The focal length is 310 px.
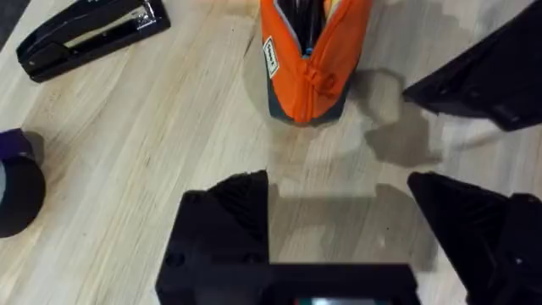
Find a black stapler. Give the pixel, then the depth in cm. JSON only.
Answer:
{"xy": [88, 38], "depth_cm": 37.1}

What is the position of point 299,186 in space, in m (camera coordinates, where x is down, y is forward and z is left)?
(0.032, 0.315, -0.032)

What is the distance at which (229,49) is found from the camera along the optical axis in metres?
0.363

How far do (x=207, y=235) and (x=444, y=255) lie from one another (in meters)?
0.267

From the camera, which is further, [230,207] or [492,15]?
[492,15]

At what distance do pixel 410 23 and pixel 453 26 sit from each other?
45 millimetres

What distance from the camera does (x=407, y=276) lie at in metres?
0.074

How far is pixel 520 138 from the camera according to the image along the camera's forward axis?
29.9cm

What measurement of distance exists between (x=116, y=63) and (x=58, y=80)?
77 millimetres

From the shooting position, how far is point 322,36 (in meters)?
0.245

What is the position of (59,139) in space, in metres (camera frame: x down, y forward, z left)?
(-0.019, 0.364, 0.247)

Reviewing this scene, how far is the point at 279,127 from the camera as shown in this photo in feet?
1.093

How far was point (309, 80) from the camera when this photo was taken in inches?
9.92

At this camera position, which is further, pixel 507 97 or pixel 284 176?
pixel 284 176

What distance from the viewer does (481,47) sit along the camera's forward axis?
0.157 m

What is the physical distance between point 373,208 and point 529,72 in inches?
7.29

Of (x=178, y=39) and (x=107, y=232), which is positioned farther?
(x=178, y=39)

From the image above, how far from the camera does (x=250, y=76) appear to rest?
1.153ft
